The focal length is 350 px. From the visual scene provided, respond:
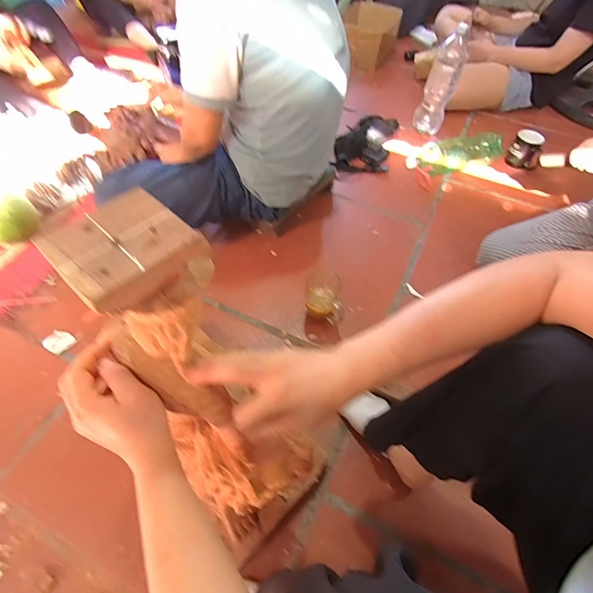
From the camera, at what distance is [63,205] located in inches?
40.44

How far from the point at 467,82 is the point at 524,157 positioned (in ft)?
1.28

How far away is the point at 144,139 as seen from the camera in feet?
3.48

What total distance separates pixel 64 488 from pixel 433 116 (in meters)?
1.50

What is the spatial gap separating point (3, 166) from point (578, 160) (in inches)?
62.31

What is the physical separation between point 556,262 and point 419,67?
164.2cm

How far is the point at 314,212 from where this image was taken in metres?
1.06

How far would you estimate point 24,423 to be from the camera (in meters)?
0.68

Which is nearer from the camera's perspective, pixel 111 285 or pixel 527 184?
pixel 111 285

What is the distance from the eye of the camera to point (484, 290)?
1.121ft

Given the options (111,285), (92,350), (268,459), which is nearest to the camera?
(111,285)

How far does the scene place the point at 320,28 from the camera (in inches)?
26.31

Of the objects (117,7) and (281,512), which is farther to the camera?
(117,7)

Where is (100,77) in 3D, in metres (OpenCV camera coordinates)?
(-0.790, -0.882, 1.423)

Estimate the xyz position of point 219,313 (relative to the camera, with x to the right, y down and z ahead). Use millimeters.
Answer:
(-180, 39, 829)

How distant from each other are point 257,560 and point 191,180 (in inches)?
28.80

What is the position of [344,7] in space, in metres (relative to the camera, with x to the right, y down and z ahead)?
(0.245, -1.480, 1.812)

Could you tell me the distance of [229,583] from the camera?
0.27 meters

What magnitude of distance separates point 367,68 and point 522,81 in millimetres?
631

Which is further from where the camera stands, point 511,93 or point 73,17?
point 73,17

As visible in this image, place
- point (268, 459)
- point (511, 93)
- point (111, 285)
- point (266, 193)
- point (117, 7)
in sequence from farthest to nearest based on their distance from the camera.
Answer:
1. point (117, 7)
2. point (511, 93)
3. point (266, 193)
4. point (268, 459)
5. point (111, 285)

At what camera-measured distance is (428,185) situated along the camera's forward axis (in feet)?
3.67

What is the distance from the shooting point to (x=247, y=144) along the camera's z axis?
0.78m
